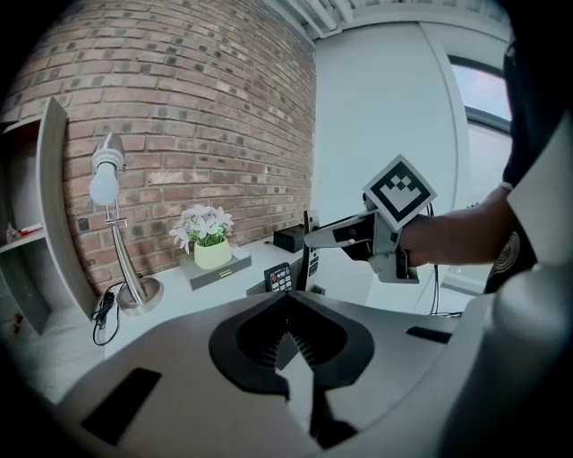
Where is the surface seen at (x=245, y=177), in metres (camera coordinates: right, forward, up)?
(-0.192, 0.626, 0.244)

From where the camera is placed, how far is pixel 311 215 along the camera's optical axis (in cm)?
22.9

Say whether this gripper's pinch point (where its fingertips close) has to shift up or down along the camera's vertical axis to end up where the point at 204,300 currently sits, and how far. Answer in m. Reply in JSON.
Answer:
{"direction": "down", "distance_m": 0.157}

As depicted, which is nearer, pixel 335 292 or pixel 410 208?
pixel 410 208

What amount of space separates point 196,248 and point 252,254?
278 mm

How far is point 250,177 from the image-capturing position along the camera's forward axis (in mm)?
644

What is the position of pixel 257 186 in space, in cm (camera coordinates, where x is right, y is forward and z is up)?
(-14.6, 69.3, 21.7)

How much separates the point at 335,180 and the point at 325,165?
154 millimetres

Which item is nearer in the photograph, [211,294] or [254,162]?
[211,294]

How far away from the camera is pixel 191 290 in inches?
13.90

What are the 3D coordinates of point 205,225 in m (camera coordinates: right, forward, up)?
(-0.221, 0.344, 0.004)

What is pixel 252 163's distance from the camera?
2.069ft

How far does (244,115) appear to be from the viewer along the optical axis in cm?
52.2

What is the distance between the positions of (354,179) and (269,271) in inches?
39.04

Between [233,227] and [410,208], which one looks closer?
[410,208]

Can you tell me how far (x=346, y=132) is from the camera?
858 millimetres

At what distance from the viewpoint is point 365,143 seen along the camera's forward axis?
79.9 cm

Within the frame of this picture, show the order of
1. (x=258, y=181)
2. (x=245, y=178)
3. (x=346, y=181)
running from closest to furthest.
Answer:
(x=245, y=178)
(x=258, y=181)
(x=346, y=181)

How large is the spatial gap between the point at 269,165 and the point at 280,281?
682 mm

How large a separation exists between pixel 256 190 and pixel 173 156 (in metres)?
0.41

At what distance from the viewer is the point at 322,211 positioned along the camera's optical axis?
112.1 centimetres

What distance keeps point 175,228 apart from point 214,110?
0.49m

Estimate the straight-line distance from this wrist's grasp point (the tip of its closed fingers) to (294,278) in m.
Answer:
0.15

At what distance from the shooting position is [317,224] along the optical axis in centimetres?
23.6

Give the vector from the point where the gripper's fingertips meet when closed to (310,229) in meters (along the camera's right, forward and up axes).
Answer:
(0.034, 0.114, 0.050)

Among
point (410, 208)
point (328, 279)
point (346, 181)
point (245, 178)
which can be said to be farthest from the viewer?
point (346, 181)

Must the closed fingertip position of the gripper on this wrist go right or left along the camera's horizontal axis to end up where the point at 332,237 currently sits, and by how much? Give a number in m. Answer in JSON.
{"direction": "right", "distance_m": 0.062}
